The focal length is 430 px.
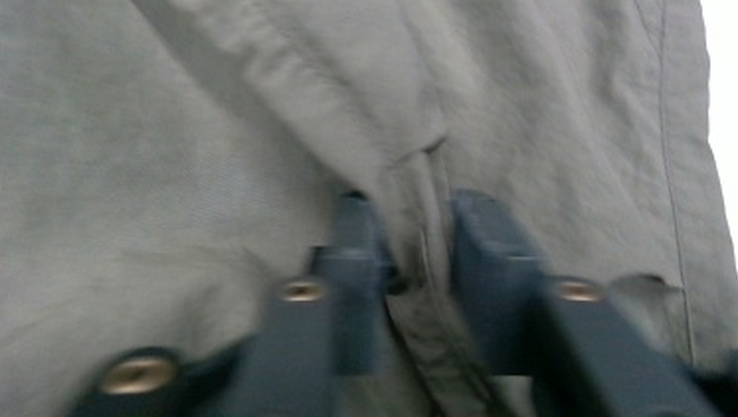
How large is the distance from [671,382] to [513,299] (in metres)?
0.027

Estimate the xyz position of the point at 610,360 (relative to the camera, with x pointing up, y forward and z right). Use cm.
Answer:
(-2.0, 5.5, 3.1)

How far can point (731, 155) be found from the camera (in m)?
0.167

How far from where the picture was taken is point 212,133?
123 millimetres

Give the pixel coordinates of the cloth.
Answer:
[416,230]

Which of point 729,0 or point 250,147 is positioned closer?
point 250,147

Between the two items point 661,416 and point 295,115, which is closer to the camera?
point 661,416

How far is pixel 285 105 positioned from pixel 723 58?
0.193 m

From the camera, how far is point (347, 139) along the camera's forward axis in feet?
0.389

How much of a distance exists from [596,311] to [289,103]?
3.71 inches

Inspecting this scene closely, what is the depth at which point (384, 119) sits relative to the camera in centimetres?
12.0

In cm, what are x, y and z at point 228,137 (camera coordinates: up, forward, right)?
(2.0, 12.3, -4.0)

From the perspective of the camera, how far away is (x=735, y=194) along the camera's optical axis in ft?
0.530

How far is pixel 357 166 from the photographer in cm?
11.5

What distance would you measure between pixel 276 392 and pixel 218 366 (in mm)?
15

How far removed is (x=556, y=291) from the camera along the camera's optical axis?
0.069m

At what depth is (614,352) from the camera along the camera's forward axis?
0.184 feet

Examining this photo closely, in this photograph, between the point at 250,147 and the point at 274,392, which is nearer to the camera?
the point at 274,392
